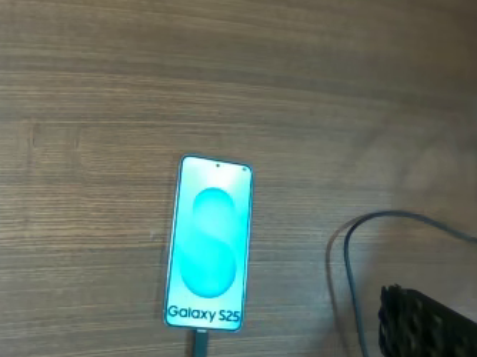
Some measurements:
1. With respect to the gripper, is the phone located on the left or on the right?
Right!
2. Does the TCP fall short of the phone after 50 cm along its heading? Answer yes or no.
No
